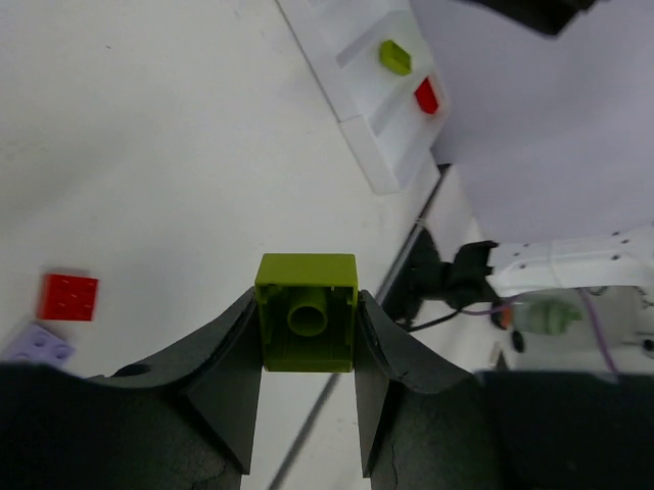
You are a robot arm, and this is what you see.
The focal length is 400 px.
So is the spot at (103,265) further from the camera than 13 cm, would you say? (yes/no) yes
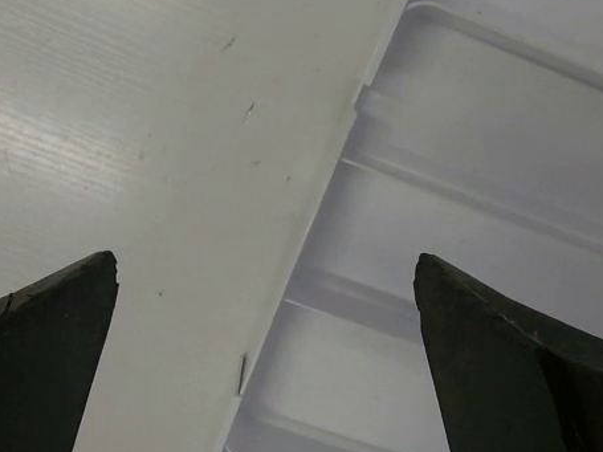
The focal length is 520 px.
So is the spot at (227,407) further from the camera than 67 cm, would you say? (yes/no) no
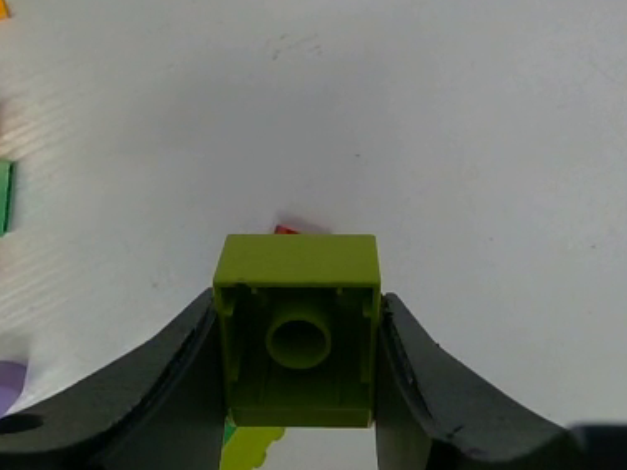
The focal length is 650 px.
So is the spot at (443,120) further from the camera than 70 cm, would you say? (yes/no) no
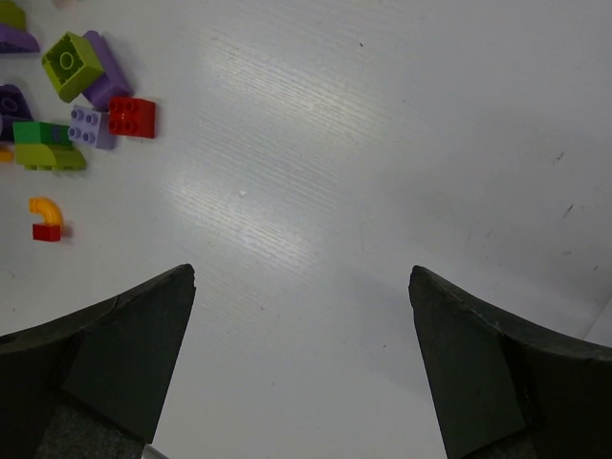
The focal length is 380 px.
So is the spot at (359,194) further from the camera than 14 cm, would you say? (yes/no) yes
